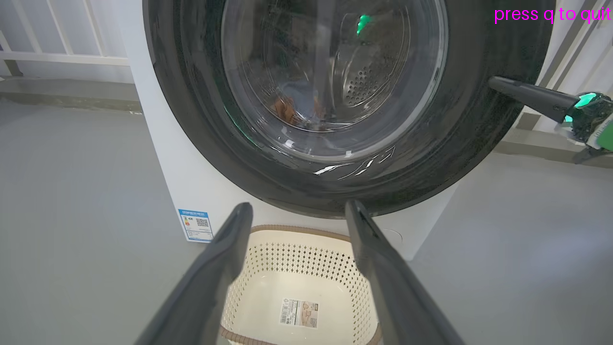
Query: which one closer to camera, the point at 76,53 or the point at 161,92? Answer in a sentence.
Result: Of the point at 76,53 and the point at 161,92, the camera is closer to the point at 161,92.
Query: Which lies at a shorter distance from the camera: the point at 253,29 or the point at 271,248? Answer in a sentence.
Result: Between the point at 253,29 and the point at 271,248, the one more in the foreground is the point at 253,29.
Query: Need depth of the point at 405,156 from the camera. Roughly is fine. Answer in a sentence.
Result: The distance between the lens and the point at 405,156 is 0.36 m.
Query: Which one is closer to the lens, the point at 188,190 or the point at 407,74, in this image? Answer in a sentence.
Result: Checking the point at 188,190 against the point at 407,74, the one with less depth is the point at 407,74.
